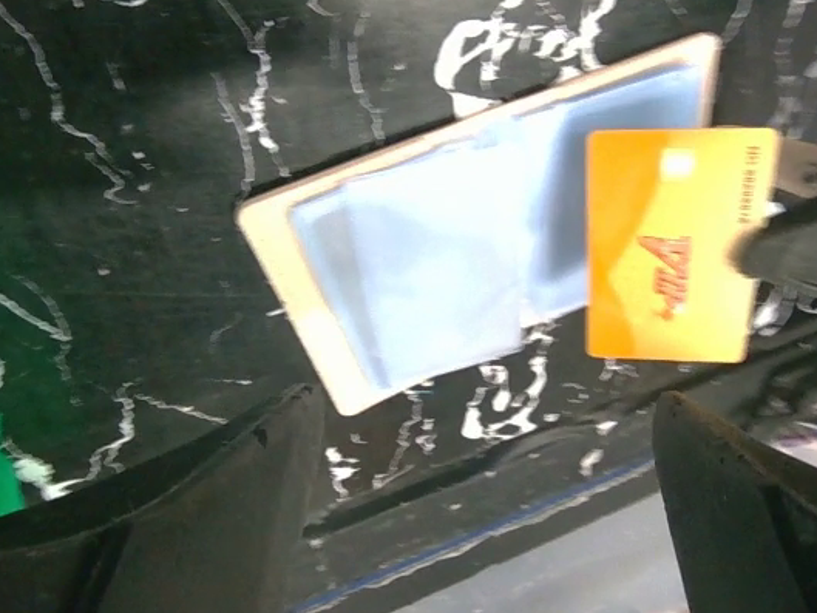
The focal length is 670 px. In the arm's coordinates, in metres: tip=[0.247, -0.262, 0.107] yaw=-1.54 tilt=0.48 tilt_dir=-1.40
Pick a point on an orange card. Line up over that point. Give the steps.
Orange card: at (672, 243)
Where the gripper would land: (363, 205)
Offset right in the image ≈ 0.084 m
Offset up in the image ≈ -0.014 m
Image right, in the arm's axes = (cos(yaw), sin(yaw)) = (cos(-1.54), sin(-1.54)) = (0.031, -1.000)
Image up, in the arm's axes = (-sin(yaw), cos(yaw)) = (1.000, 0.031)
Move = offset right * image right + offset up * image up = 0.084 * (0.031, -1.000) + (-0.014) * (1.000, 0.031) = (-0.011, -0.084) m
Goal = tip + move = (0.247, -0.262) + (-0.011, -0.084) = (0.236, -0.346) m
Length of the move = sqrt((-0.011)^2 + (-0.084)^2) = 0.085 m
Lined up before moving (within 0.02 m)? 0.085 >= 0.02, so no
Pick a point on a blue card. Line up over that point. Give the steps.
Blue card: at (425, 250)
Where the gripper would land: (363, 205)
Offset right in the image ≈ 0.016 m
Offset up in the image ≈ -0.022 m
Image right, in the arm's axes = (cos(yaw), sin(yaw)) = (cos(-1.54), sin(-1.54)) = (0.031, -1.000)
Image up, in the arm's axes = (-sin(yaw), cos(yaw)) = (1.000, 0.031)
Move = offset right * image right + offset up * image up = 0.016 * (0.031, -1.000) + (-0.022) * (1.000, 0.031) = (-0.022, -0.017) m
Goal = tip + move = (0.247, -0.262) + (-0.022, -0.017) = (0.225, -0.279) m
Length of the move = sqrt((-0.022)^2 + (-0.017)^2) = 0.028 m
Lined up before moving (within 0.02 m)? 0.028 >= 0.02, so no
